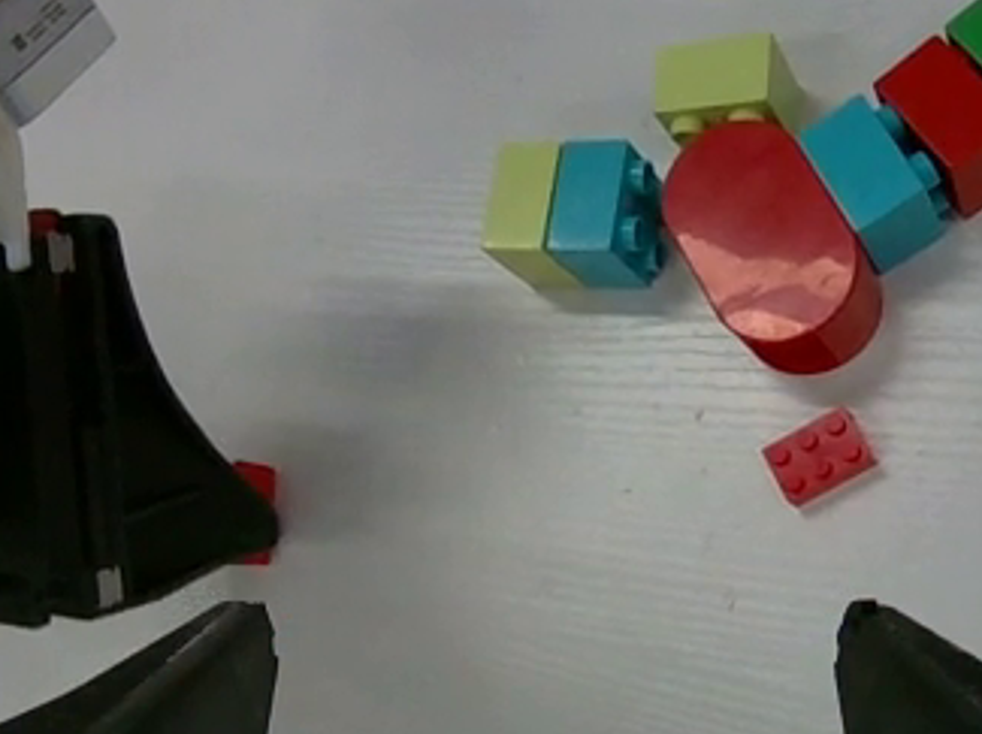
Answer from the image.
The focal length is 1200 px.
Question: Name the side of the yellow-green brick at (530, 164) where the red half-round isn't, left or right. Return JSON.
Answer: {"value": "left"}

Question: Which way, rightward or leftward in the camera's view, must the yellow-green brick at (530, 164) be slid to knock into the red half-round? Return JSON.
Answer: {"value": "rightward"}

